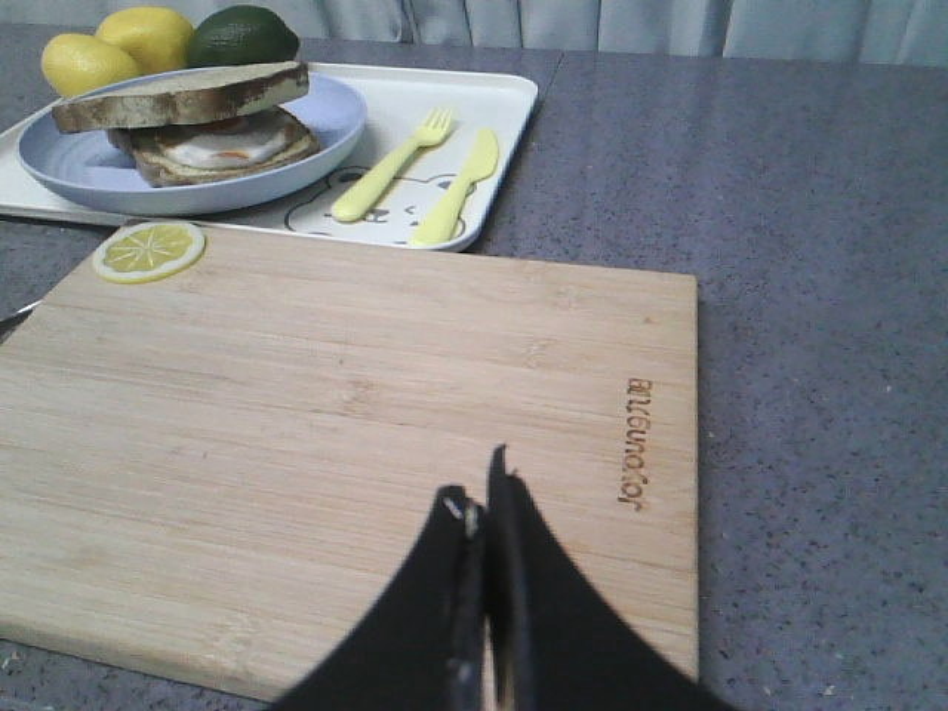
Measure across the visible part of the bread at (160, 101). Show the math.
True size ≈ 16.3 cm
Edge pixels: (52, 115), (308, 83)
Size in the image = √((308 − 52)² + (115 − 83)²) = 258 px
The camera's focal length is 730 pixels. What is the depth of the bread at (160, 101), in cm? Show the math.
Distance from the camera = focal length × true size ÷ size in the image = 730 × 16.3 ÷ 258 = 46.1 cm
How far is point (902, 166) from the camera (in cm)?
49.2
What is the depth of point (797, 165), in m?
0.498
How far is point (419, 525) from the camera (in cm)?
26.4
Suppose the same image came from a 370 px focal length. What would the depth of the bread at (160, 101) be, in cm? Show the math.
Distance from the camera = focal length × true size ÷ size in the image = 370 × 16.3 ÷ 258 = 23.4 cm
